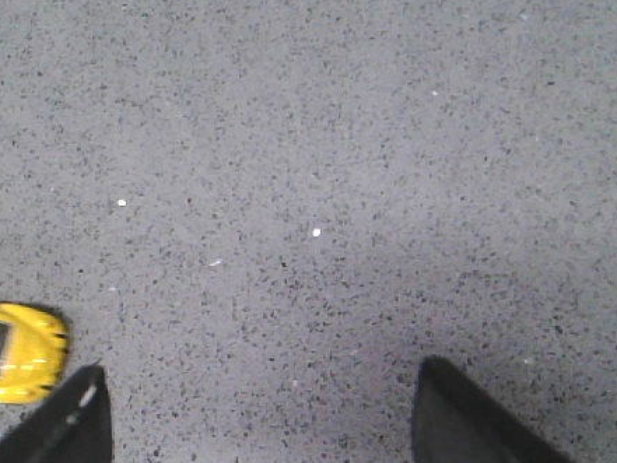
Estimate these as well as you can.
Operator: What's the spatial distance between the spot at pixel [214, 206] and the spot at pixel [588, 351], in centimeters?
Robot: It's about 19.0 cm.
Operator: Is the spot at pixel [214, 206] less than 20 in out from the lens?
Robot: Yes.
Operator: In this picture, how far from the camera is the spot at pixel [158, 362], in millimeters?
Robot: About 332 mm.
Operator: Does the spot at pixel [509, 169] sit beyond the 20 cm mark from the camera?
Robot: Yes.
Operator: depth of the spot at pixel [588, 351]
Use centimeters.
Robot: Estimated at 32.7 cm.
